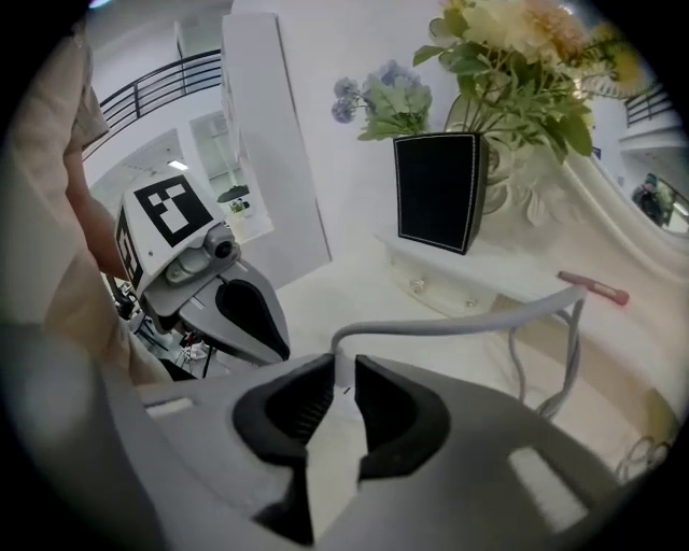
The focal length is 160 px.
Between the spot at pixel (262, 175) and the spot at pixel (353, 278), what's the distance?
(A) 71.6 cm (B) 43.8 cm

(A) 71.6 cm

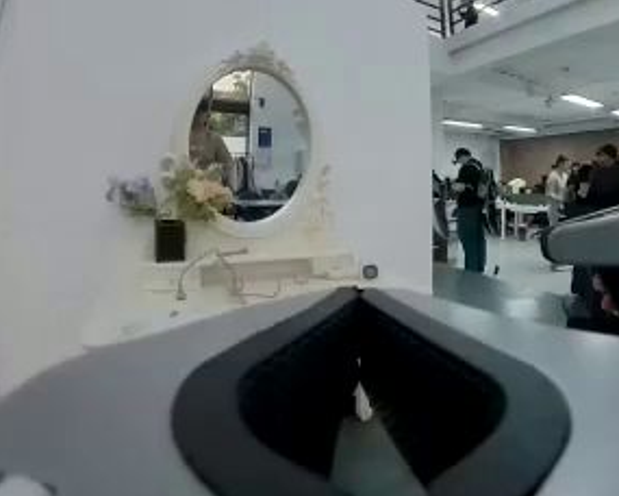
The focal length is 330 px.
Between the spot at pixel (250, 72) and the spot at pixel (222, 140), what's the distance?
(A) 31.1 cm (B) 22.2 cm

(A) 31.1 cm

